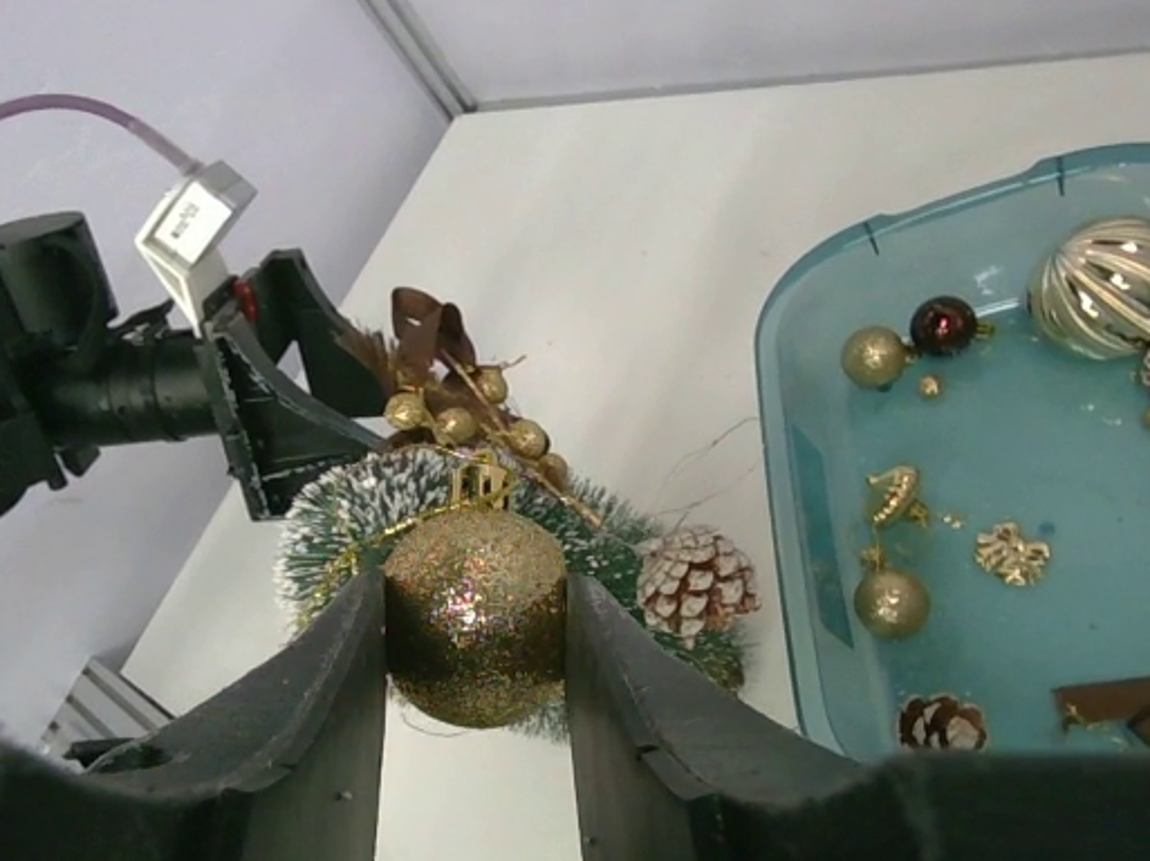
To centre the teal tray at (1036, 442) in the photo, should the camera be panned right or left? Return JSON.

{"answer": "right"}

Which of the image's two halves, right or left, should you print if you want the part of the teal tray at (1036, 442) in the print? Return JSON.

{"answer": "right"}

